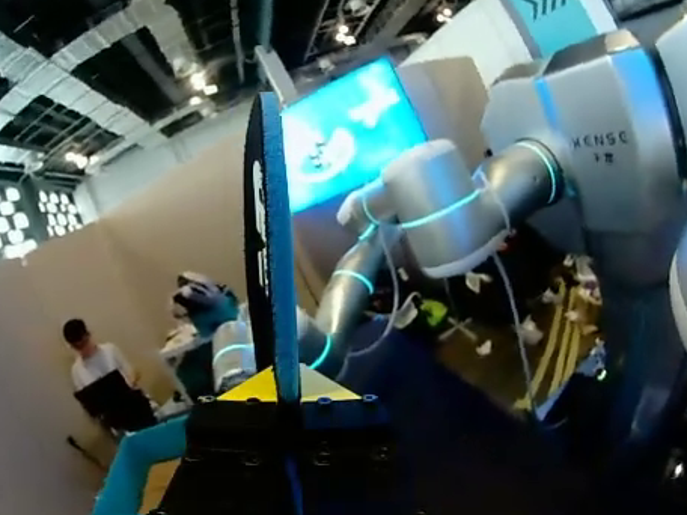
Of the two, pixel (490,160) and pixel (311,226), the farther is pixel (311,226).
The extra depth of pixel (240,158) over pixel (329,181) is 1.0 ft.
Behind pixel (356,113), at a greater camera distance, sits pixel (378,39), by 14.1 ft.
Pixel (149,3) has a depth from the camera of 8.3 ft.
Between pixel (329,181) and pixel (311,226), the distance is 1.6 ft.
